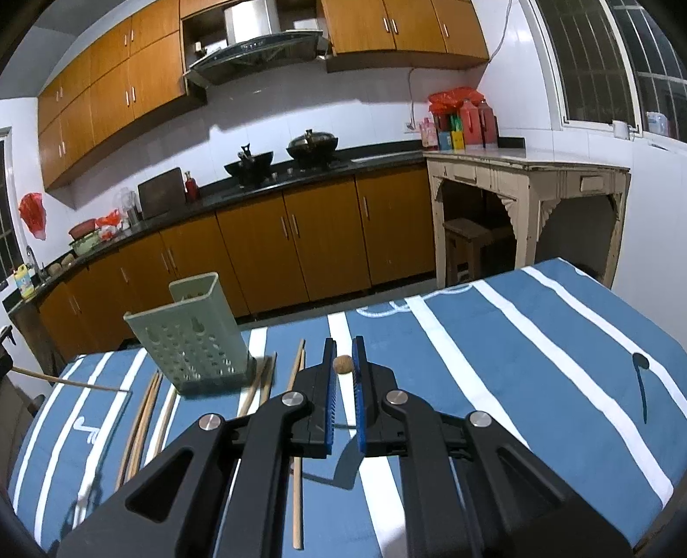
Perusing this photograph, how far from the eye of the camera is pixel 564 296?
35.5 cm

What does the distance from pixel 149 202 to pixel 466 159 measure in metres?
2.120

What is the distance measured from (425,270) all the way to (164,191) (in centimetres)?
197.4

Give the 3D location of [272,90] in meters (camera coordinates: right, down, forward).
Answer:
(-0.501, -1.326, 1.516)

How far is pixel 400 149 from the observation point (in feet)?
5.962

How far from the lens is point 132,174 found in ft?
5.107

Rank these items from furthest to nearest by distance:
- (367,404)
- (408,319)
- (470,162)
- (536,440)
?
(470,162) > (408,319) > (536,440) > (367,404)

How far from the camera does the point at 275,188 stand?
1300mm

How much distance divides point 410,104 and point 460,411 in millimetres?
2074

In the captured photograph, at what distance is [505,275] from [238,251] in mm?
1322

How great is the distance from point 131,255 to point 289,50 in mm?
1622

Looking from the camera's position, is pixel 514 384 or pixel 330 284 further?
pixel 330 284

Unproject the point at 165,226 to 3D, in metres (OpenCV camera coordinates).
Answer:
(-1.014, -0.300, 1.275)

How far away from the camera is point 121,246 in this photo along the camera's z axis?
126.1cm

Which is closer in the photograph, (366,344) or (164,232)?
(366,344)

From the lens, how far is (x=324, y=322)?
433mm

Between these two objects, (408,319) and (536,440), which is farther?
(408,319)

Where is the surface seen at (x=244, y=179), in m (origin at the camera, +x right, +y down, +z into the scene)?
(-0.599, -0.595, 1.468)

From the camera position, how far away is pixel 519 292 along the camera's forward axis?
39.8 centimetres

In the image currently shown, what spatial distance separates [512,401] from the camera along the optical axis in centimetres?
23.0

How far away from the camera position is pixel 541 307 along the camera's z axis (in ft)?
1.147

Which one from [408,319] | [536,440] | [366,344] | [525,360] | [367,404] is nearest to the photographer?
[367,404]

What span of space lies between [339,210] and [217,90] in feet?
4.401
